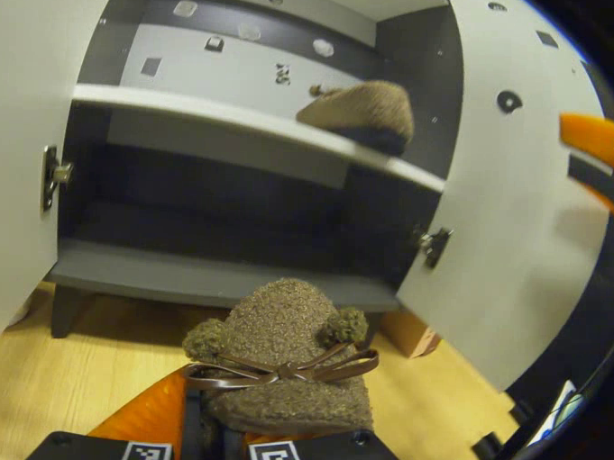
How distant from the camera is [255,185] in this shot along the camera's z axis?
619mm

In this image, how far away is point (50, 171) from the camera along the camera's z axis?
180 millimetres

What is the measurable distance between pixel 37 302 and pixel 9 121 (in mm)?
364

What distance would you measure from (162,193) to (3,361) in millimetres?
476

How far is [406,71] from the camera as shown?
0.537 metres

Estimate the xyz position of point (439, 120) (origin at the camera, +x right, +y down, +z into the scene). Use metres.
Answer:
(0.257, -0.214, 0.449)

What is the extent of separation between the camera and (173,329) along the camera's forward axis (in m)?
0.379

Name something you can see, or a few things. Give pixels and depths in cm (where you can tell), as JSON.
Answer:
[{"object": "matching shoe", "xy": [360, 110], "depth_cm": 31.2}, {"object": "shoe cabinet", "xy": [219, 277]}, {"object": "brown fuzzy shoe", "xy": [285, 357]}, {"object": "cardboard box", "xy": [409, 332], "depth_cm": 53.1}]

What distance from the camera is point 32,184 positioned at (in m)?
0.153

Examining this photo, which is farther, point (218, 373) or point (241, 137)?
point (241, 137)

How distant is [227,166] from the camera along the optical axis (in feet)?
1.879

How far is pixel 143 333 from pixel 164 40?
0.648 metres

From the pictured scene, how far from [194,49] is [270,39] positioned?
0.179 meters

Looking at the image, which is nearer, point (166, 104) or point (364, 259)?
point (166, 104)

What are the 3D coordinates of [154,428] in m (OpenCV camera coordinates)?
(-0.043, 0.077, 0.064)

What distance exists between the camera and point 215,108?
267mm

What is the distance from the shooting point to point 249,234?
54.7 centimetres

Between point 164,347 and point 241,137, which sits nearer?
point 164,347
